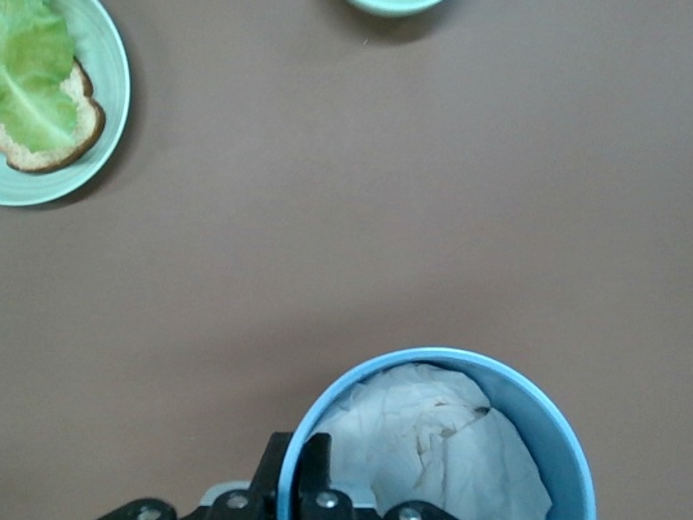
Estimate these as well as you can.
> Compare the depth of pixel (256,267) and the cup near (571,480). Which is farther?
Pixel (256,267), I'd say.
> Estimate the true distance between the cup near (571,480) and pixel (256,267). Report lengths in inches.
My estimate is 14 inches.
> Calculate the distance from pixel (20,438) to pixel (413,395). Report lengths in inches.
Around 18 inches.
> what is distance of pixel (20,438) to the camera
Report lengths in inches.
18 inches, roughly.
